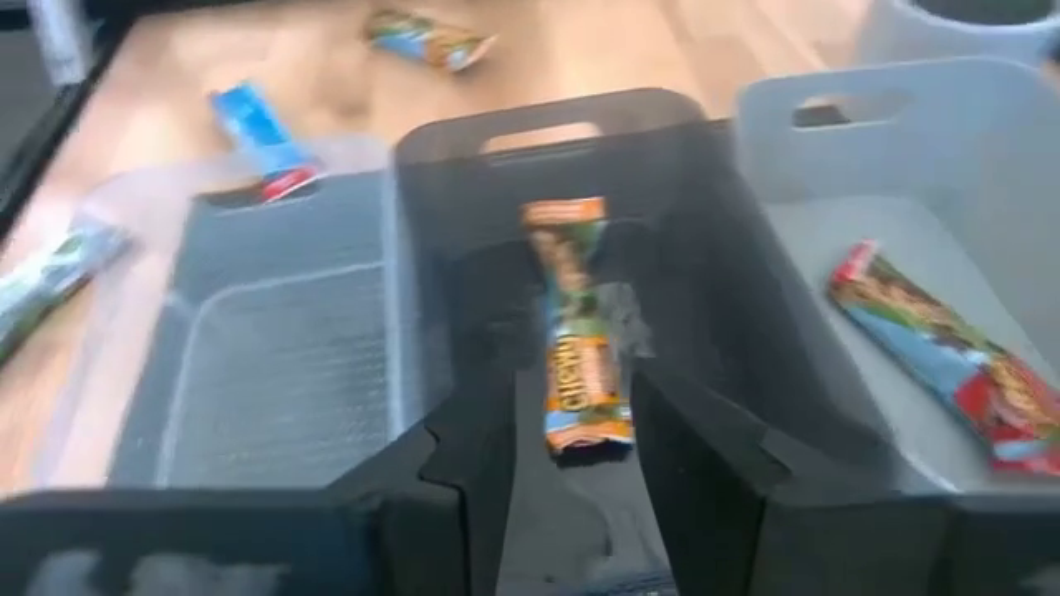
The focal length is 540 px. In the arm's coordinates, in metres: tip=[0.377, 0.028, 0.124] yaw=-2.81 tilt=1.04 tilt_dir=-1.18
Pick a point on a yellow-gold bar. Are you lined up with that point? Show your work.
Yellow-gold bar: at (580, 365)
Spot straight below the gripper: (588, 546)
Offset right in the image ≈ 0.001 m
Offset up in the image ≈ 0.067 m
Image right, in the arm's axes = (cos(yaw), sin(yaw)) = (cos(-2.81), sin(-2.81)) = (-0.946, -0.326)
Image up, in the arm's axes = (-sin(yaw), cos(yaw)) = (0.326, -0.946)
Move = offset right * image right + offset up * image up = 0.001 * (-0.946, -0.326) + 0.067 * (0.326, -0.946) = (0.021, -0.064) m
Target = tip + move = (0.377, 0.028) + (0.021, -0.064) = (0.398, -0.036) m
Distance to move = sqrt(0.021^2 + (-0.064)^2) = 0.067 m
Lined up (within 0.02 m)? 0.067 >= 0.02, so no
